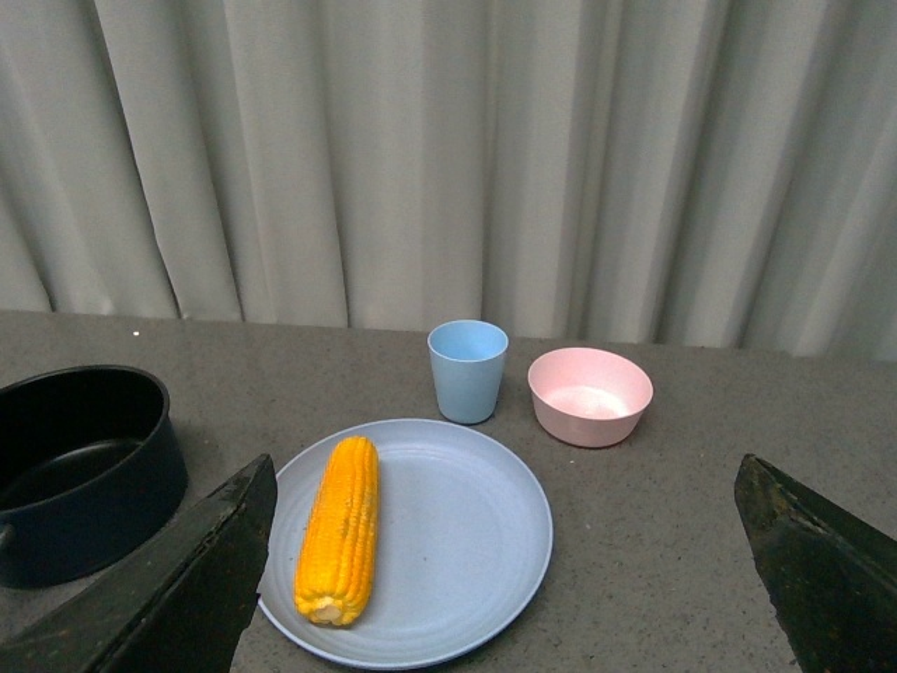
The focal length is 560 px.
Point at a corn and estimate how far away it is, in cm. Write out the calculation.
Position in the image: (334, 568)
Edge pixels: (307, 527), (376, 533)
Size in pixels = sqrt((376 - 307)**2 + (533 - 527)**2) = 69 px
True size ~ 4.8 cm
Depth = focal length * true size / size in pixels = 560 * 4.8 / 69 = 39.0 cm
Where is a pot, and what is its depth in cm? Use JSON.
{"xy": [91, 461], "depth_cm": 50.3}
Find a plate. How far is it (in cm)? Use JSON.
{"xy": [466, 512], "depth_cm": 45.4}
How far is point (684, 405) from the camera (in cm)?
59.1
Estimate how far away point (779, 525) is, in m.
0.087
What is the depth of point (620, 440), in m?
0.529
